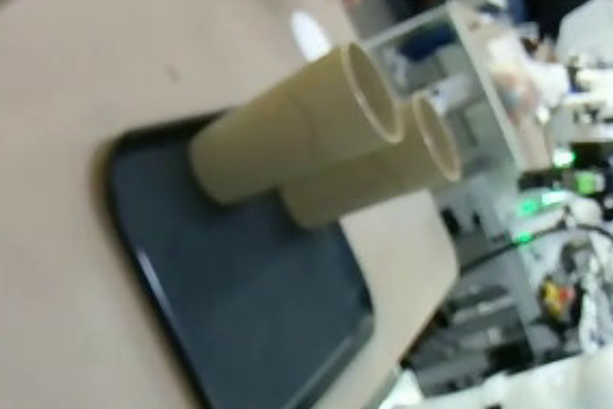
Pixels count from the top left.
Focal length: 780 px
Query: Can you estimate how wide the cup at (328, 113) actually is? Roughly is fine.
Result: 0.07 meters.
Query: closer one? the cup at (328, 113) / the black tray at (261, 298)
Result: The cup.
Query: How long is the cup at (328, 113), as best you can tell? Roughly is fine.
Result: 0.17 meters.
